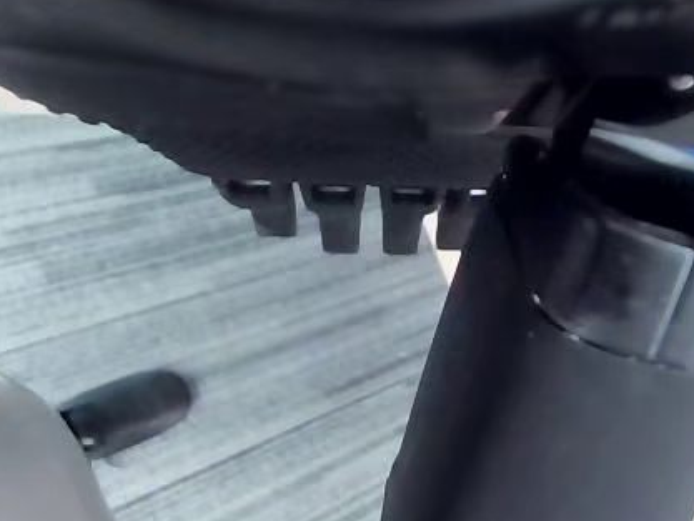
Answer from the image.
Tell me if point (258, 212) is farther away than point (483, 185). (yes/no)
=> Yes
dist point (370, 372) to point (127, 273)? Roughly is fine. Don't use digits.
=> Twelve inches
What's the camera depth reading for point (370, 372)? Roughly is fine. Don't use digits.
=> Twenty-five inches
Does point (127, 273) fall at a range of less than 40 inches from the camera? (yes/no)
=> Yes
Which is further into the scene, point (162, 353) or point (481, 57)?
=> Point (162, 353)
So how far away from us is point (496, 140) in this picture? Roughly is fine. Don't use digits.
=> Two inches
